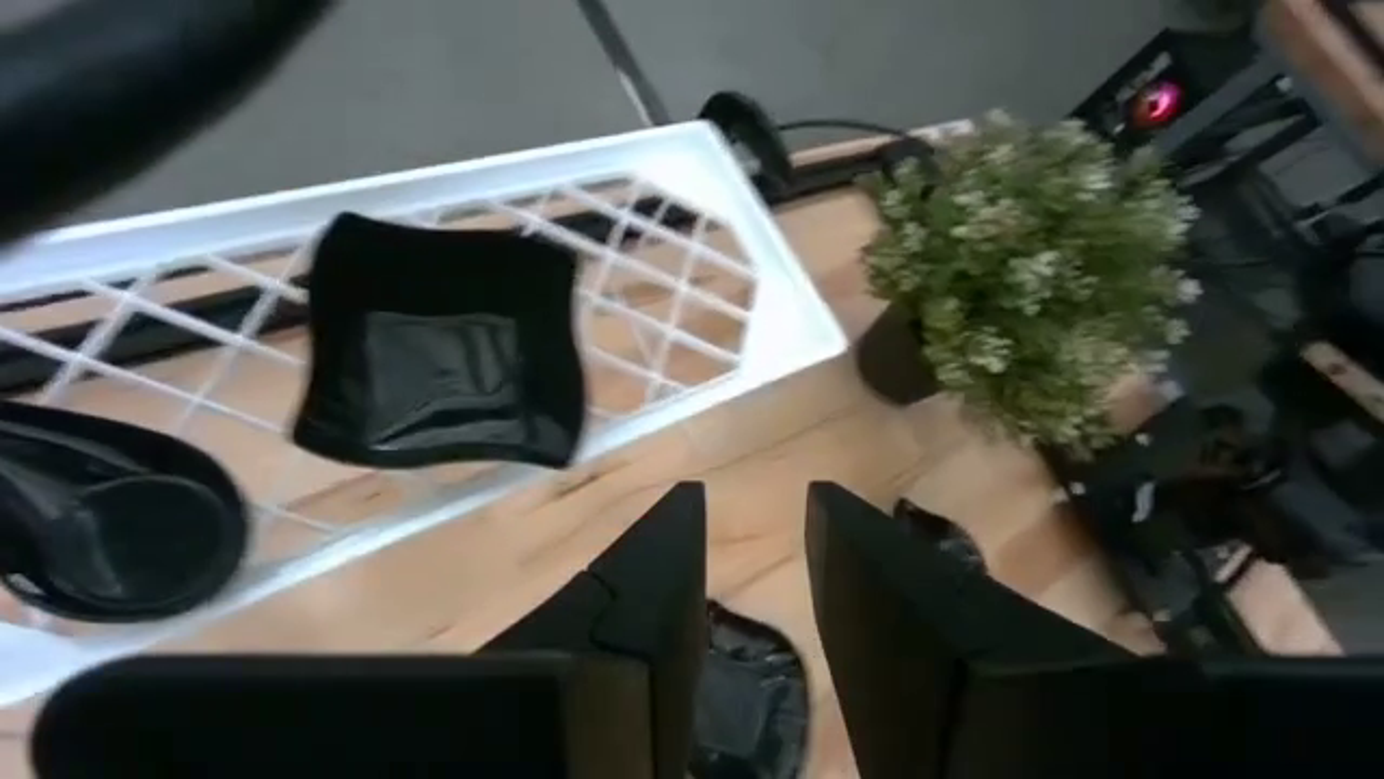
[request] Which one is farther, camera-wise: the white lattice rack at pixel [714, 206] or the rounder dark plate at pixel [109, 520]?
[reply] white lattice rack
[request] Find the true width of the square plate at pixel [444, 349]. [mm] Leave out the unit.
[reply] 90
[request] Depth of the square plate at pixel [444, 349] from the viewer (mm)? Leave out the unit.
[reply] 245
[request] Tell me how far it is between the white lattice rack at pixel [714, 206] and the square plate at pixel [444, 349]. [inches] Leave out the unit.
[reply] 6.4
